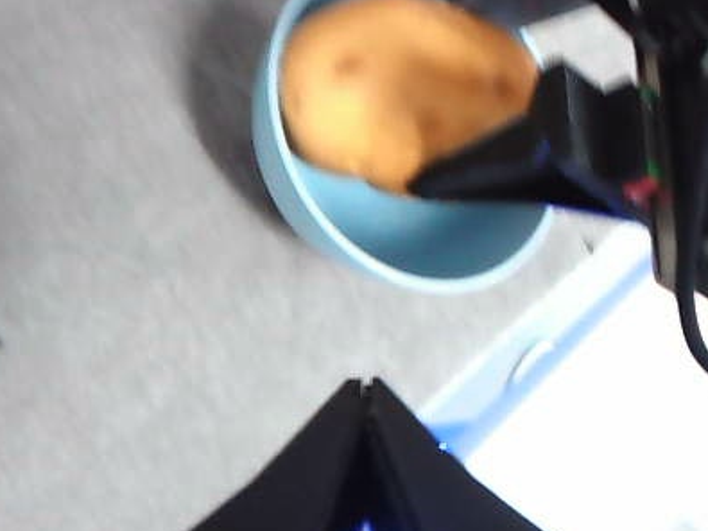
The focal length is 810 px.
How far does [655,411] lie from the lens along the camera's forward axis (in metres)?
0.407

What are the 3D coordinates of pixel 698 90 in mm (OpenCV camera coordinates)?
(90, -46, 213)

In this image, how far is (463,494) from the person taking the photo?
9.2 centimetres

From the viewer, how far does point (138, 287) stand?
267 mm

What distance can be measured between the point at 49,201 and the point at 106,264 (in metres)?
0.026

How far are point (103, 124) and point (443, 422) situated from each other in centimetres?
17.5

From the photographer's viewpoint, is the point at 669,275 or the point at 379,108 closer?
the point at 669,275

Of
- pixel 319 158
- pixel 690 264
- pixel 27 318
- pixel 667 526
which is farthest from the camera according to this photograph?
pixel 667 526

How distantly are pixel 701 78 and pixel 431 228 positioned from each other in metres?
0.125

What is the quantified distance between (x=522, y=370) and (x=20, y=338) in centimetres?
21.5

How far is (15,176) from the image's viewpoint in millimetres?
250

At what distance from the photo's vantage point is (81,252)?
0.849 feet

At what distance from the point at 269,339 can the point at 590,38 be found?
24.4 centimetres

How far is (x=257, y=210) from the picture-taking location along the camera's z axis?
0.969 ft

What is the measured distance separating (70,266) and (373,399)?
163 millimetres

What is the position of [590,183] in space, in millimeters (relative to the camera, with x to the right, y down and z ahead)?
(70, -24, 240)

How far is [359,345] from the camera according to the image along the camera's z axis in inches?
12.29

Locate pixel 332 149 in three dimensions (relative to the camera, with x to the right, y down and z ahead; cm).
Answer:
(-0.7, -3.8, 26.3)

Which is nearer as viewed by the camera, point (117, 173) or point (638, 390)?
point (117, 173)

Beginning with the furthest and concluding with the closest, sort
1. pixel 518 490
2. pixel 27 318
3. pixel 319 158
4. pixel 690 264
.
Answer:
pixel 518 490, pixel 319 158, pixel 27 318, pixel 690 264

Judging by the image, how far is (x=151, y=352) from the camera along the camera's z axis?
0.267m

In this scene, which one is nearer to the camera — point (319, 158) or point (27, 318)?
point (27, 318)

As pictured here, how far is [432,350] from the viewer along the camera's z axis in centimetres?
33.1
